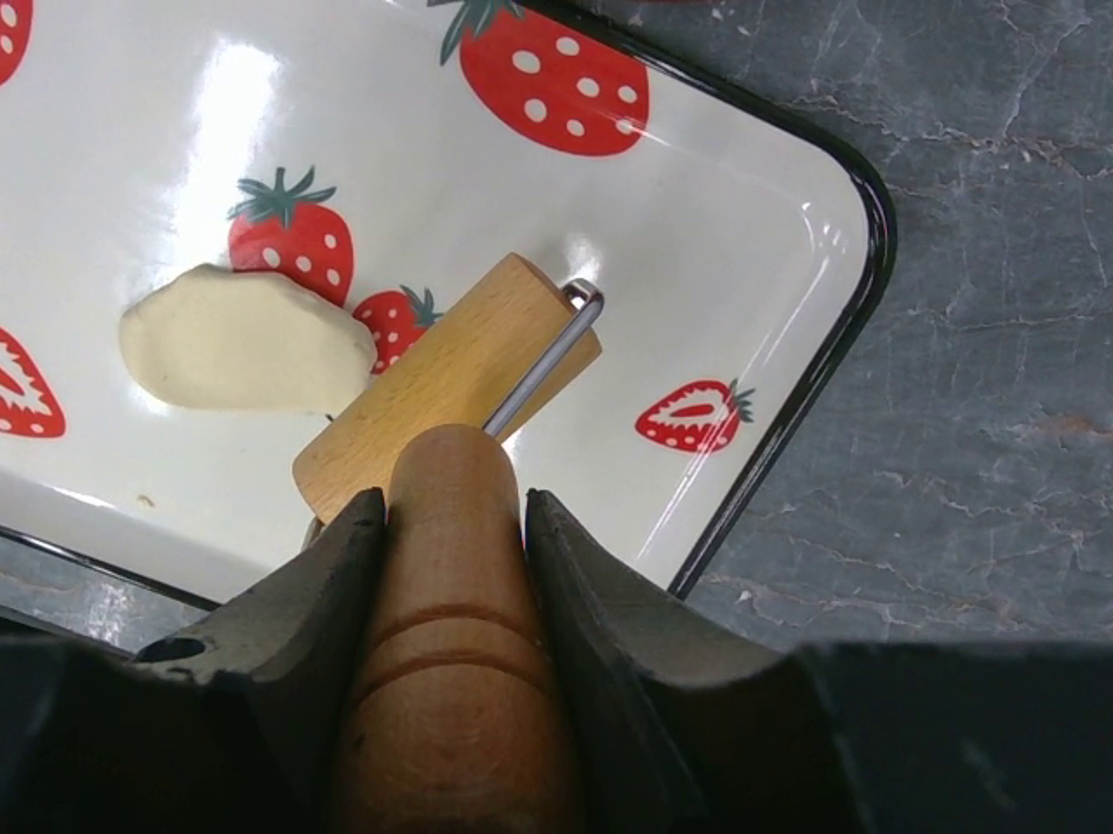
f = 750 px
How far is the tray near column 53, row 131 from me, looking through this camera? I need it in cm. 26.5
How far is the dough near column 237, row 343 from me, looking through this camera? I need it in cm. 28.7
How far is the wooden roller near column 446, row 386 from me, looking through this camera? I need it in cm. 21.5
is the dough near column 237, row 343 thinner than 9 centimetres across
(Y/N) Y
Let me know the length of the dough near column 237, row 343. I need it in cm. 9.8
What is the Euclidean distance between the tray near column 53, row 131 and the wooden roller near column 446, row 386? I need it in cm. 17.6
